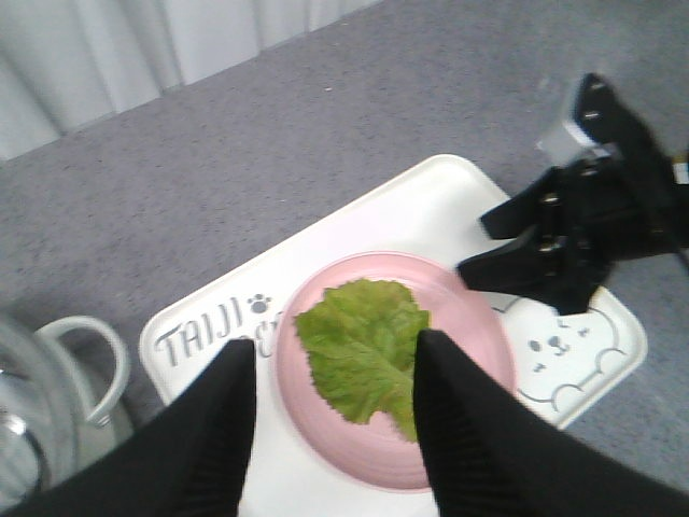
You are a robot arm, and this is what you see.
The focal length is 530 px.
Along where the gripper points, the separation between its tips and the tray is 29 centimetres.
To face the pink plate head-on, the hand should translate 3 centimetres to the right and 24 centimetres down.
To center on the tray, the arm must translate right.
